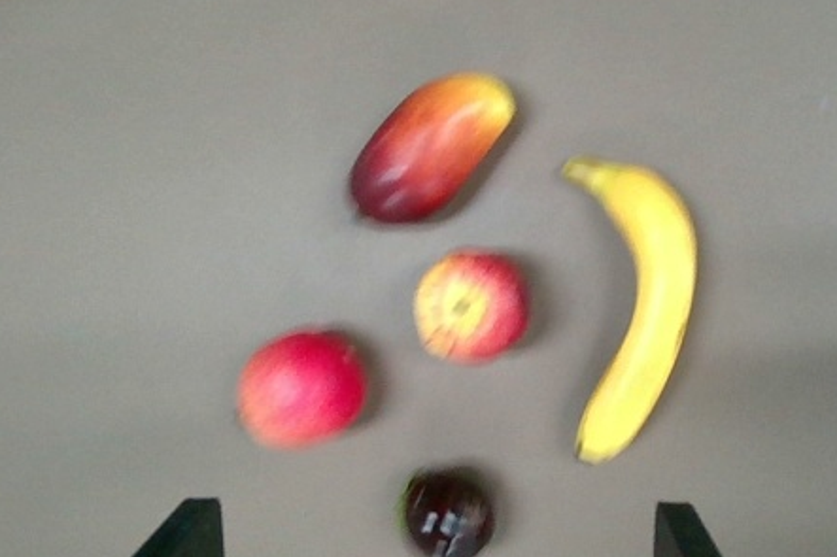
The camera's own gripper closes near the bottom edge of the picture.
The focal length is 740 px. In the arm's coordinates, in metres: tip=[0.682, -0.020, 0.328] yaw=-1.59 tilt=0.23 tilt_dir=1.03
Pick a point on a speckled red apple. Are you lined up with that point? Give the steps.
Speckled red apple: pixel (469, 306)
Spot straight below the gripper: (569, 368)
Error right in the picture ~ -0.051 m
Error up in the picture ~ 0.044 m
Picture right, in the arm's axes = (cos(yaw), sin(yaw)) = (cos(-1.59), sin(-1.59)) = (-0.019, -1.000)
Picture up, in the arm's axes = (-sin(yaw), cos(yaw)) = (1.000, -0.019)
Move = error right * picture right + error up * picture up = -0.051 * (-0.019, -1.000) + 0.044 * (1.000, -0.019) = (0.045, 0.050) m
New position = tip + move = (0.682, -0.020) + (0.045, 0.050) = (0.727, 0.030) m
Distance to move = sqrt(0.045**2 + 0.050**2) = 0.067 m
Lined up (within 0.02 m)? 0.067 >= 0.02, so no
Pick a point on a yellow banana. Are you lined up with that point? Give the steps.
Yellow banana: pixel (645, 310)
Spot straight below the gripper: (569, 368)
Error right in the picture ~ 0.050 m
Error up in the picture ~ 0.039 m
Picture right, in the arm's axes = (cos(yaw), sin(yaw)) = (cos(-1.59), sin(-1.59)) = (-0.019, -1.000)
Picture up, in the arm's axes = (-sin(yaw), cos(yaw)) = (1.000, -0.019)
Move = error right * picture right + error up * picture up = 0.050 * (-0.019, -1.000) + 0.039 * (1.000, -0.019) = (0.038, -0.051) m
New position = tip + move = (0.682, -0.020) + (0.038, -0.051) = (0.720, -0.071) m
Distance to move = sqrt(0.038**2 + (-0.051)**2) = 0.064 m
Lined up (within 0.02 m)? 0.064 >= 0.02, so no
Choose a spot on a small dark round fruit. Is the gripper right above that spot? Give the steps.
Small dark round fruit: pixel (446, 516)
Spot straight below the gripper: (569, 368)
Error right in the picture ~ -0.072 m
Error up in the picture ~ -0.085 m
Picture right, in the arm's axes = (cos(yaw), sin(yaw)) = (cos(-1.59), sin(-1.59)) = (-0.019, -1.000)
Picture up, in the arm's axes = (-sin(yaw), cos(yaw)) = (1.000, -0.019)
Move = error right * picture right + error up * picture up = -0.072 * (-0.019, -1.000) + (-0.085) * (1.000, -0.019) = (-0.084, 0.074) m
New position = tip + move = (0.682, -0.020) + (-0.084, 0.074) = (0.598, 0.054) m
Distance to move = sqrt((-0.084)**2 + 0.074**2) = 0.112 m
Lined up (within 0.02 m)? 0.112 >= 0.02, so no
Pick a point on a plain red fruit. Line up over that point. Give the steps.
Plain red fruit: pixel (303, 386)
Spot straight below the gripper: (569, 368)
Error right in the picture ~ -0.158 m
Error up in the picture ~ -0.003 m
Picture right, in the arm's axes = (cos(yaw), sin(yaw)) = (cos(-1.59), sin(-1.59)) = (-0.019, -1.000)
Picture up, in the arm's axes = (-sin(yaw), cos(yaw)) = (1.000, -0.019)
Move = error right * picture right + error up * picture up = -0.158 * (-0.019, -1.000) + (-0.003) * (1.000, -0.019) = (0.000, 0.158) m
New position = tip + move = (0.682, -0.020) + (0.000, 0.158) = (0.682, 0.138) m
Distance to move = sqrt(0.000**2 + 0.158**2) = 0.158 m
Already lined up (within 0.02 m)? 0.158 >= 0.02, so no
